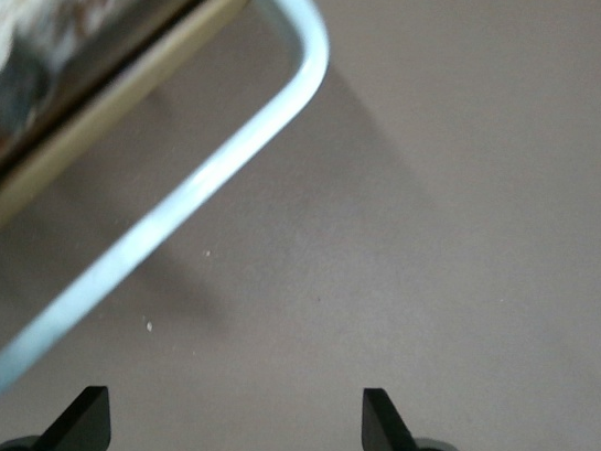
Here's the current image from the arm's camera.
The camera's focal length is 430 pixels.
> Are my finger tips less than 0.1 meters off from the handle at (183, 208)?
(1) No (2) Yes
2
